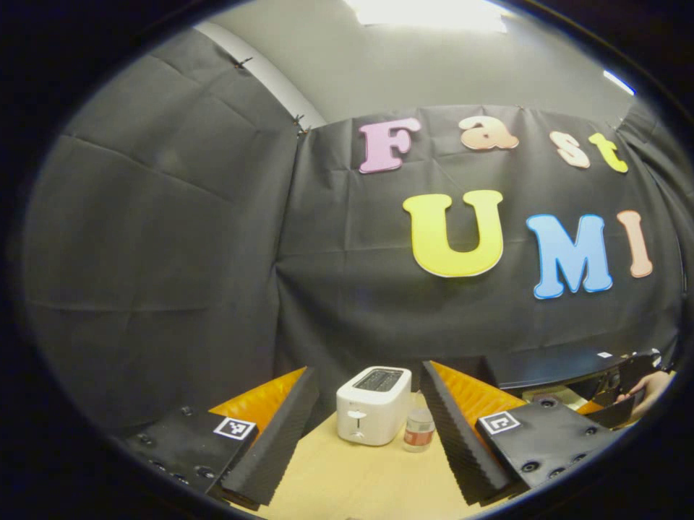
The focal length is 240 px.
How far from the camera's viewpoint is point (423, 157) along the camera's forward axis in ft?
2.84

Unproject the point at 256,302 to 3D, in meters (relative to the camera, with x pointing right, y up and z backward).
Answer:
(-0.331, -0.176, -0.789)

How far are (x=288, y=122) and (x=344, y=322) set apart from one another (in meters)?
1.23

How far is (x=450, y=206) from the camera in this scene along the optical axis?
0.77 meters

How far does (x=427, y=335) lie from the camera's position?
69.3 cm

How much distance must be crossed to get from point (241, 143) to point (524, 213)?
3.696 ft

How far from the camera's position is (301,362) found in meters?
0.84

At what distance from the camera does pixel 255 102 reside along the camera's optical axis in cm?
80.9

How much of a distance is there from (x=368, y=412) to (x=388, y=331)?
393mm

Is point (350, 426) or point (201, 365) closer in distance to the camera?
point (350, 426)

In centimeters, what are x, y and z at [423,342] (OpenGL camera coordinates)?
(25.1, -31.3, -69.4)

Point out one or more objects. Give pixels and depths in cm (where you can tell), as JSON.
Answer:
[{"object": "small clear bottle", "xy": [418, 428]}, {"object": "white toaster", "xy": [373, 404], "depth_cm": 37.8}]

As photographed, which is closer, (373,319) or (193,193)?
(193,193)

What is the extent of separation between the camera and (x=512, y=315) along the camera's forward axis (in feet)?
1.92

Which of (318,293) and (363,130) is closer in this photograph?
(318,293)

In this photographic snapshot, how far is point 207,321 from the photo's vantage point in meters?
0.58

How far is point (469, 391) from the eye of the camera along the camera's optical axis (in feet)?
0.29

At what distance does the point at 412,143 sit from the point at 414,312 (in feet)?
2.74
